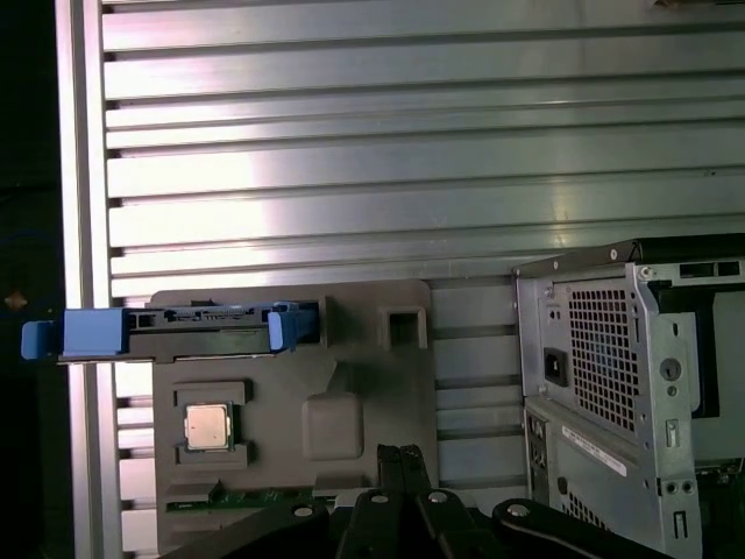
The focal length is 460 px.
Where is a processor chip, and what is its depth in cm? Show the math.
Pixel: (207, 431)
Edges: (207, 405), (209, 451)
Apparent size = √((209 - 207)² + (451 - 405)²) = 46 px
Real size ≈ 3.5 cm
Distance from the camera = focal length × real size / apparent size = 460 × 3.5 / 46 = 35.0 cm
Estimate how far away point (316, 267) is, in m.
0.365
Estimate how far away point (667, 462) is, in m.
0.191
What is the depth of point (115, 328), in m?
0.204
